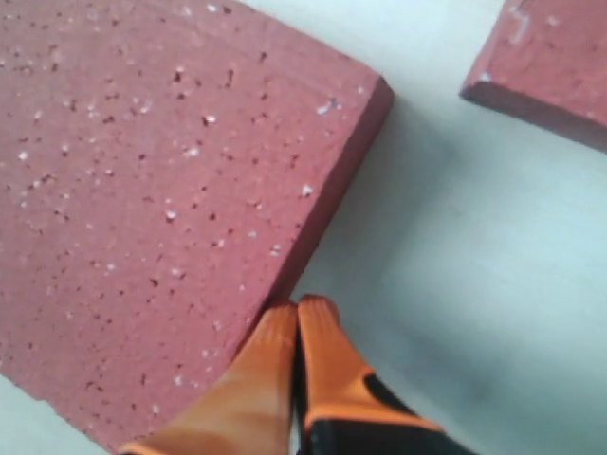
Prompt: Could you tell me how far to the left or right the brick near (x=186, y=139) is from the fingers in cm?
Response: 2.7 cm left

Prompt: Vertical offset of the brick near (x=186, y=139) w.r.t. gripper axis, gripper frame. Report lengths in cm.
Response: 4.8 cm up

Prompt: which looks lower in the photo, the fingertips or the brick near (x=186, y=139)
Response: the fingertips

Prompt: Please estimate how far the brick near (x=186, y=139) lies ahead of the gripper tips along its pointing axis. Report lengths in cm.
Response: 0.7 cm

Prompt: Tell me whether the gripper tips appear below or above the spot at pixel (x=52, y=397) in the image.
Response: above

